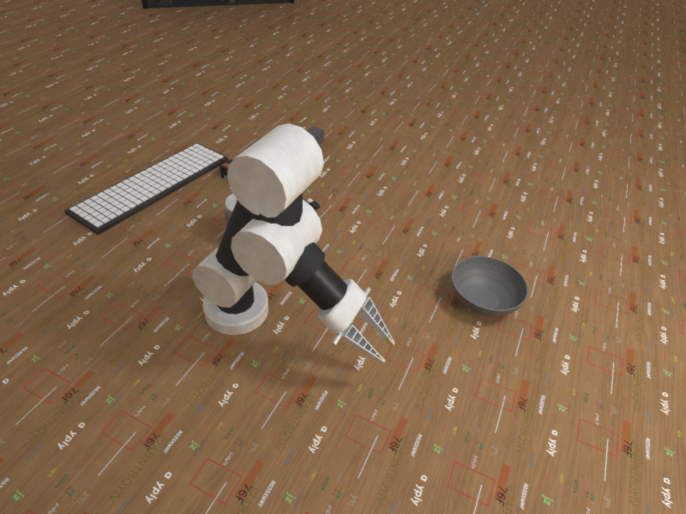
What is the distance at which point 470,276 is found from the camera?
110.5 centimetres

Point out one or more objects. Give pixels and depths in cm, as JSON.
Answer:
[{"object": "bowl", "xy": [489, 286], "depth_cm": 110.2}, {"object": "keyboard", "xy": [145, 188], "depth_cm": 127.9}]

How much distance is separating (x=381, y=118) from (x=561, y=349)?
1.010m

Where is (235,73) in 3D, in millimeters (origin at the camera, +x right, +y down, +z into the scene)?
(-418, -714, 1884)

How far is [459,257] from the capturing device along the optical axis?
117.7 centimetres

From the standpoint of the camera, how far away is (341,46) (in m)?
2.159

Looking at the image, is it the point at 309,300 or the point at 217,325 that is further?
the point at 309,300

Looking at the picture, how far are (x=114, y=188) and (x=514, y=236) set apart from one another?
1.047m

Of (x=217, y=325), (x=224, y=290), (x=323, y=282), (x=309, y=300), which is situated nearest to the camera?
(x=323, y=282)

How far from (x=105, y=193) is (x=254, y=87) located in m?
0.770

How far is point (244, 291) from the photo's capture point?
91.0 cm

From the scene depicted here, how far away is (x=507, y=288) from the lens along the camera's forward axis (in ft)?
3.556

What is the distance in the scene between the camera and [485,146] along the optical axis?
1.583 meters

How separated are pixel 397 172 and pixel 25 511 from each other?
114.4cm

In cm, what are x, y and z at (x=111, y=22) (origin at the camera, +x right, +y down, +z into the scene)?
(-105.5, -106.7, 220.8)

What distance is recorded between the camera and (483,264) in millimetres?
1104

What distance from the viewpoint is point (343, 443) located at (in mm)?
817

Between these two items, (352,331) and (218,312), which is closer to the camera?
(352,331)
